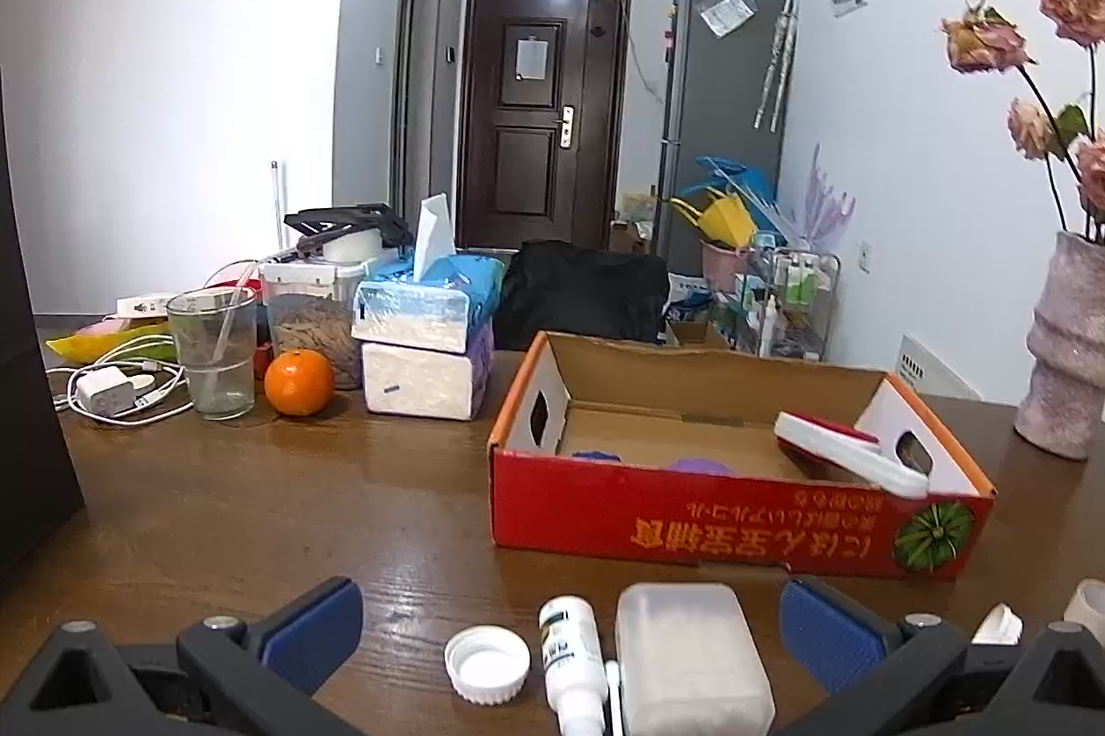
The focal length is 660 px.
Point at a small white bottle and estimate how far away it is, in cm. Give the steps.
Location: (574, 669)
Edge pixels: (546, 683), (606, 674)
Size in pixels = √((606 - 546)² + (683 - 674)²) = 61 px
Physical size ≈ 2.8 cm
Depth = focal length × physical size / size in pixels = 660 × 2.8 / 61 = 30.3 cm
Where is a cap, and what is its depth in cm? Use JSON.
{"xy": [486, 661], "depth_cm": 30.6}
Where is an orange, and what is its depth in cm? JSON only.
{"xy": [301, 376], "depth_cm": 53.6}
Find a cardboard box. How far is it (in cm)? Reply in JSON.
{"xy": [652, 407], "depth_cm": 60.1}
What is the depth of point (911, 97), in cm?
149.9
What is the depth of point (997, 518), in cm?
47.1
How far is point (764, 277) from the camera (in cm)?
212.9
